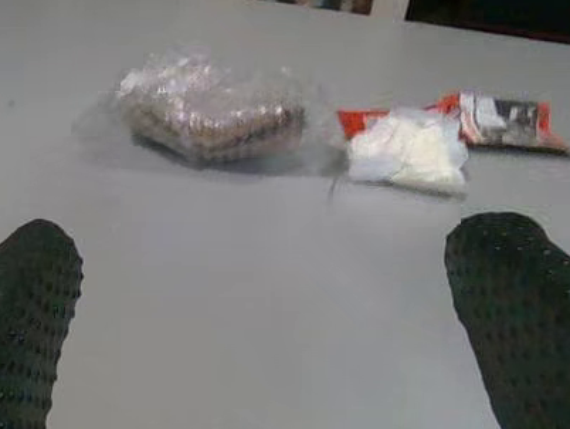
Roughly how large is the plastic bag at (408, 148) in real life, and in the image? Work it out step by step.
True size ~ 6.5 cm
Endpoints: (351, 140), (466, 156)
Size in pixels = sqrt((466 - 351)**2 + (156 - 140)**2) = 116 px
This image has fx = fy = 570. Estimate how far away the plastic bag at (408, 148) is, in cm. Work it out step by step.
Depth = focal length * true size / size in pixels = 570 * 6.5 / 116 = 31.9 cm
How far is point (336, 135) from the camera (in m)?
0.373
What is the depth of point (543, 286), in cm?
7.3
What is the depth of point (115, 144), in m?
0.342
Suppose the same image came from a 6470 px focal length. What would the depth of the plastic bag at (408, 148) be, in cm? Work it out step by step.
Depth = focal length * true size / size in pixels = 6470 * 6.5 / 116 = 362.5 cm
